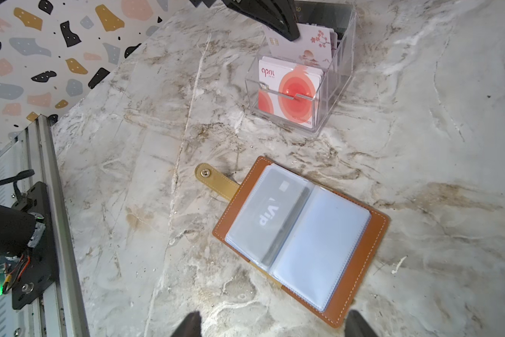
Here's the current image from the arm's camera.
Before grasping the snap strap at <215, 180>, should you move the gripper right? Yes or no?
=> no
Which way and how far, horizontally and vertically, to line the fingers up with the white blossom card at <311, 52>? In centimetres, please. No need to be exact. Digits only. Positive means right and down.
=> (+5, -8)
Is the tool tip closer to the sleeve at <265, 214> or the card holder at <355, 267>?
=> card holder
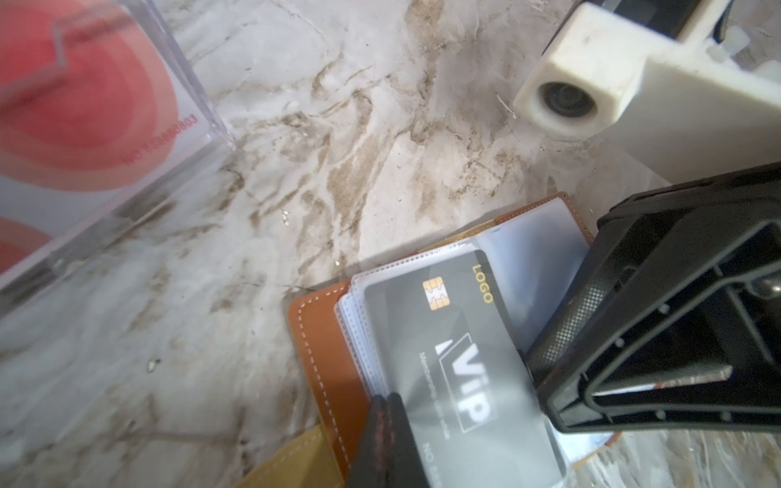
Before grasping the tan-brown leather card holder at <321, 338>, should you move the gripper right? Yes or no?
=> no
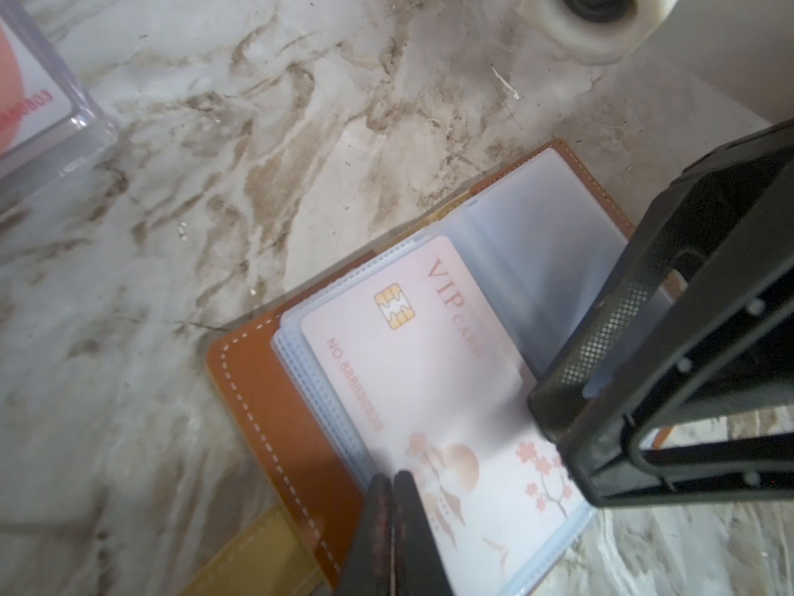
Before grasping the card holder at <264, 397>, should you move the gripper right? Yes or no?
=> no
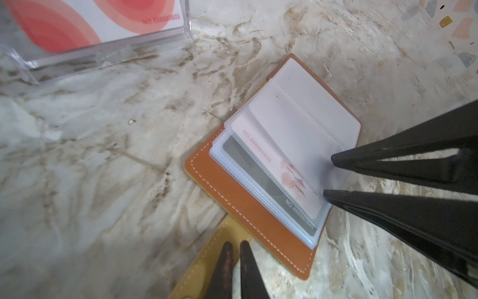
Before grasping the credit cards at <261, 150>, should you move the gripper right? Yes or no?
=> yes
